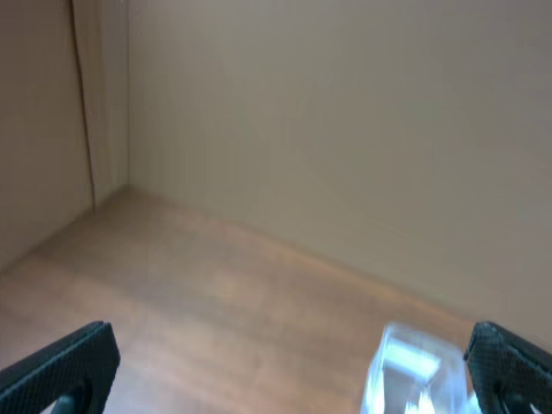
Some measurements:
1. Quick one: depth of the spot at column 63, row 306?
It's 64.0 cm away.
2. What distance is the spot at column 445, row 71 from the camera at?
Roughly 54.7 cm.
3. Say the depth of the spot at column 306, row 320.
Approximately 70.1 cm.
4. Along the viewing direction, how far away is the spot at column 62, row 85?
63.8 cm, roughly.
